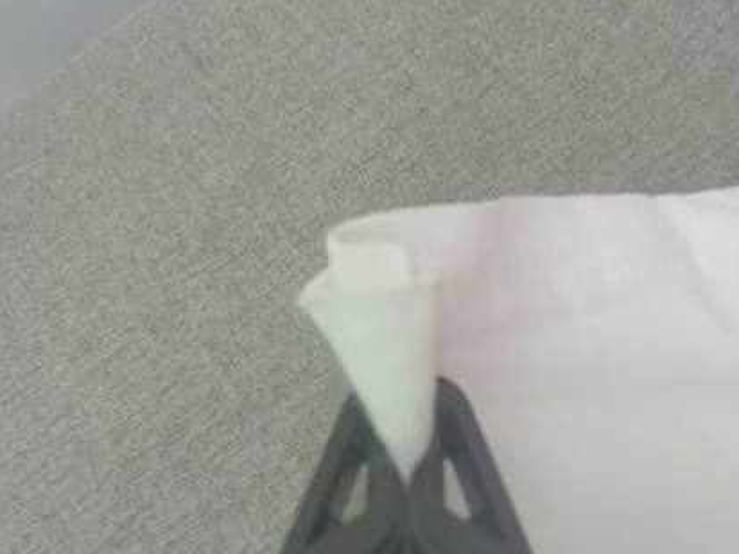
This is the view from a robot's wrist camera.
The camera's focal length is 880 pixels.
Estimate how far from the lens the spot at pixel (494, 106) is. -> 0.224 meters
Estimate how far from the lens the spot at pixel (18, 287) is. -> 0.234 meters
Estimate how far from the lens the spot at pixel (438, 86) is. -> 0.231 meters
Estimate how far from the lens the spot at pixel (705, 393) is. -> 0.175 meters
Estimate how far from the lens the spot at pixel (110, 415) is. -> 0.211 meters
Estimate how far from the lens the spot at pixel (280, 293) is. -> 0.214 meters
